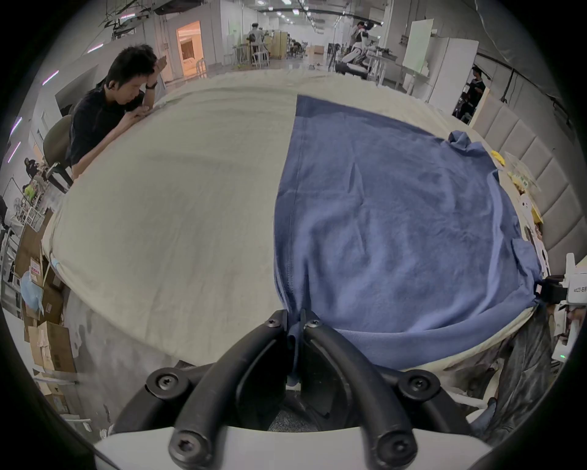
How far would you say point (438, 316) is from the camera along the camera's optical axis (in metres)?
0.117

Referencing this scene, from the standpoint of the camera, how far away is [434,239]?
0.165m

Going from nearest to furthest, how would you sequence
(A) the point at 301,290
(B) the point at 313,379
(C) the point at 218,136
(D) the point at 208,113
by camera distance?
(B) the point at 313,379, (A) the point at 301,290, (C) the point at 218,136, (D) the point at 208,113

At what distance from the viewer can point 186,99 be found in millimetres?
403

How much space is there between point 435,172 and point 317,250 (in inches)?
11.19

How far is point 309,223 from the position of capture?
0.531ft

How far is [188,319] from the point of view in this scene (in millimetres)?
118

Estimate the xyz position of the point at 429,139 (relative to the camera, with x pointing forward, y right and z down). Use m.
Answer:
(0.309, 0.344, -0.245)

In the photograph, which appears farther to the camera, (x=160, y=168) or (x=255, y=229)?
(x=160, y=168)

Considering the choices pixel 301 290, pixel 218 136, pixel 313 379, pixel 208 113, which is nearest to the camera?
pixel 313 379

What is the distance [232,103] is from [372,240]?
0.436 m

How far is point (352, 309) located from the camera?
12.7 cm

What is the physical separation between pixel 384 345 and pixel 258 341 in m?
0.105

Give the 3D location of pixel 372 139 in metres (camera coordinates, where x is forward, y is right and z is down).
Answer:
(0.258, 0.139, -0.170)

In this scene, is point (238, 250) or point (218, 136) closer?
point (238, 250)

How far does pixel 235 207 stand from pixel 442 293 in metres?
0.235

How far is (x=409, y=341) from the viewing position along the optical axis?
0.354 ft

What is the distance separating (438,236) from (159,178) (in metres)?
0.385

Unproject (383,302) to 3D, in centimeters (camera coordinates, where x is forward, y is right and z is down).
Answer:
(13.0, 7.7, 5.7)

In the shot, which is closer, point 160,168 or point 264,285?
point 264,285

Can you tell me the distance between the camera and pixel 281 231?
0.522 feet

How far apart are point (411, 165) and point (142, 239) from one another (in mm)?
396

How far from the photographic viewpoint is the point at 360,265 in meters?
0.145
